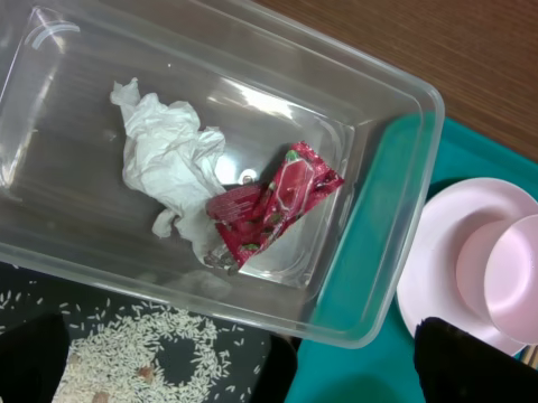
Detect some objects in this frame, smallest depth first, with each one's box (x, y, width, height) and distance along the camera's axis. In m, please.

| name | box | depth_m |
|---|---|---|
| crumpled white tissue | [111, 78, 114, 186] | 0.262 |
| red snack wrapper | [206, 142, 137, 130] | 0.287 |

